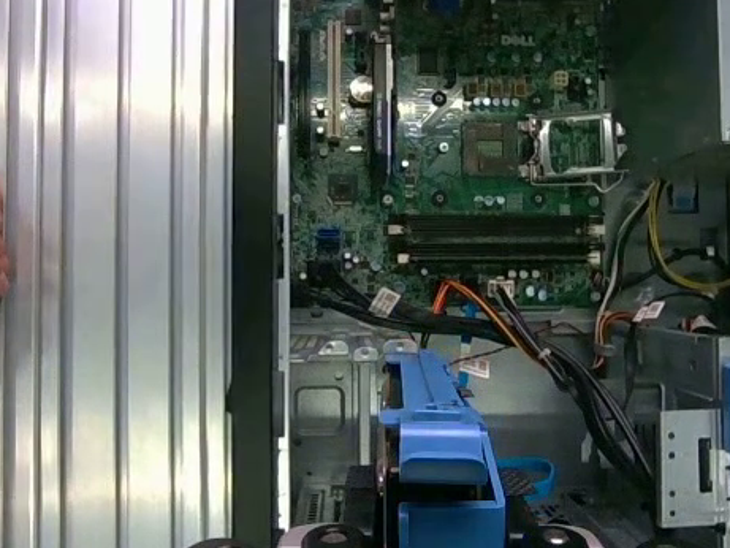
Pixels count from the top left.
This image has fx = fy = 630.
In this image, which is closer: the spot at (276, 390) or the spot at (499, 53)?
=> spot at (276, 390)
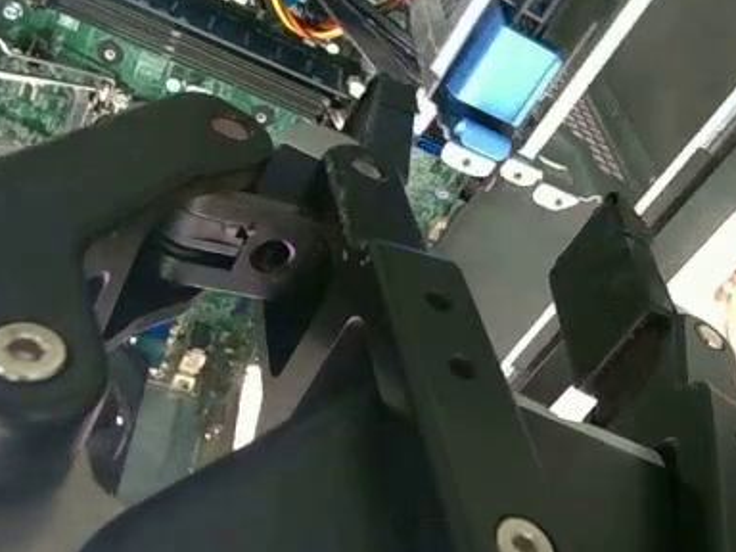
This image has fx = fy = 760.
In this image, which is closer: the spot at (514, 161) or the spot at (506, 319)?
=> spot at (514, 161)
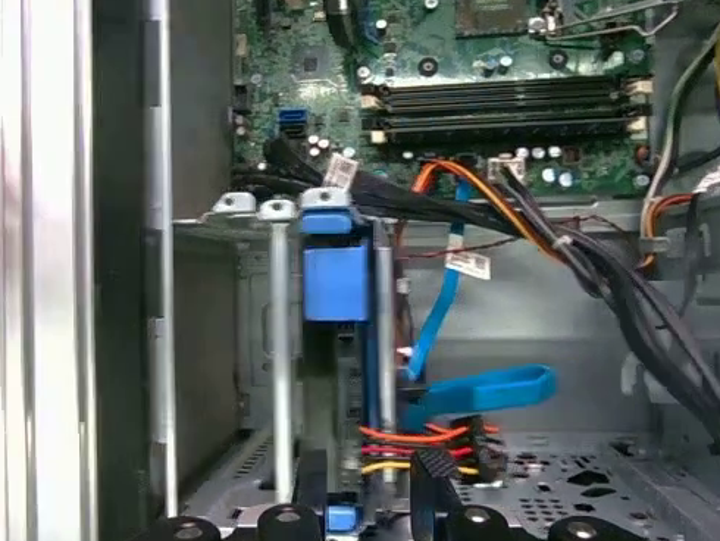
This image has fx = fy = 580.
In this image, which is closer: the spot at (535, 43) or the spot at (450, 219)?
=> spot at (450, 219)
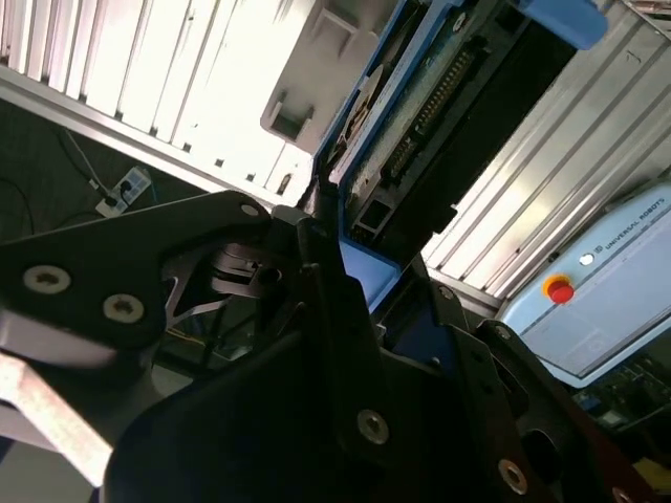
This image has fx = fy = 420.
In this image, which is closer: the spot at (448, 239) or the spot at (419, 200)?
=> spot at (419, 200)
